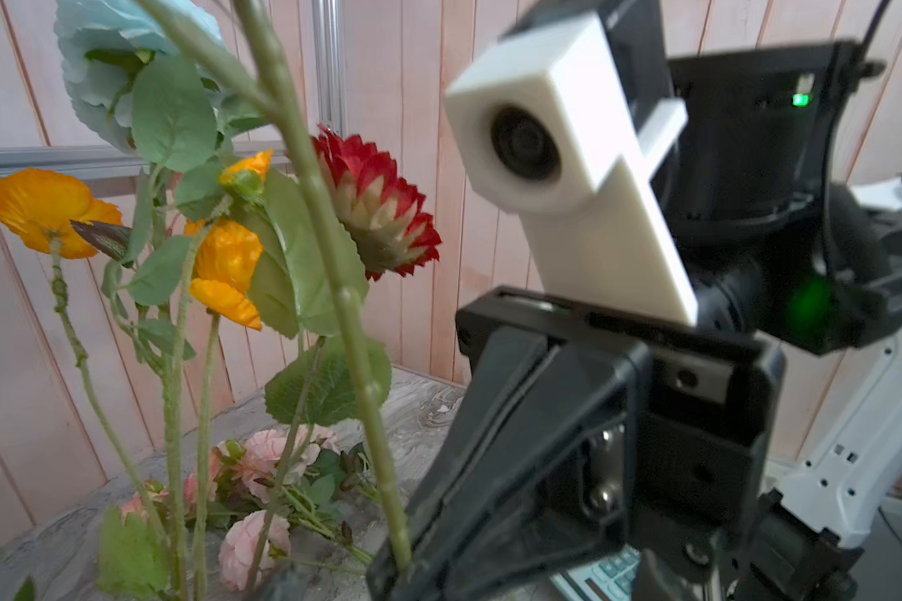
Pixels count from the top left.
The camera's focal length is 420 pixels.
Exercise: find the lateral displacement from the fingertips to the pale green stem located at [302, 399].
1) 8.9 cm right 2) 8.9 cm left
2) 8.9 cm left
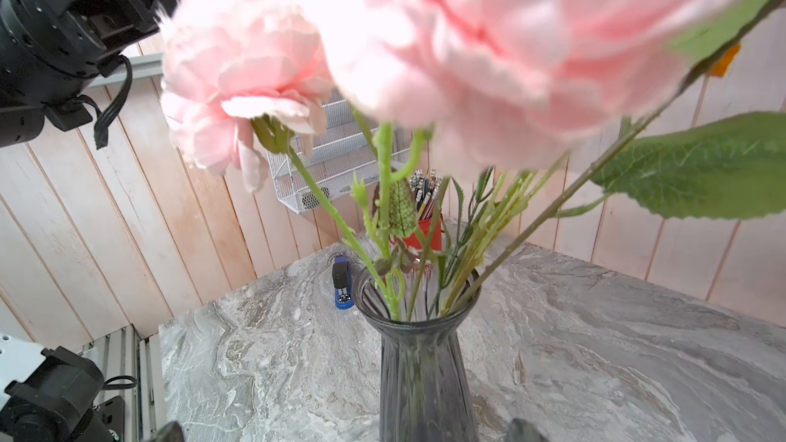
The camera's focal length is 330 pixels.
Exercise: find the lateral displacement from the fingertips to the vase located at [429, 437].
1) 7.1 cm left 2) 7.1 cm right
2) 7.1 cm right
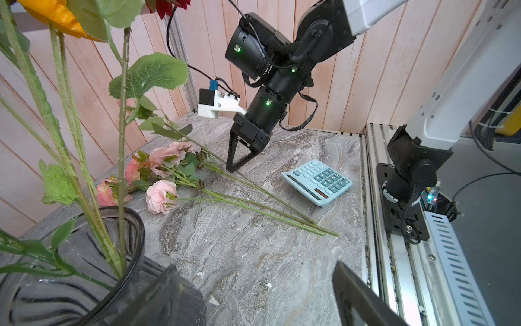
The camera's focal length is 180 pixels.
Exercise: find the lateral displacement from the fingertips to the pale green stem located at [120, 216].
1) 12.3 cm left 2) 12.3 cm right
1) 12.3 cm left
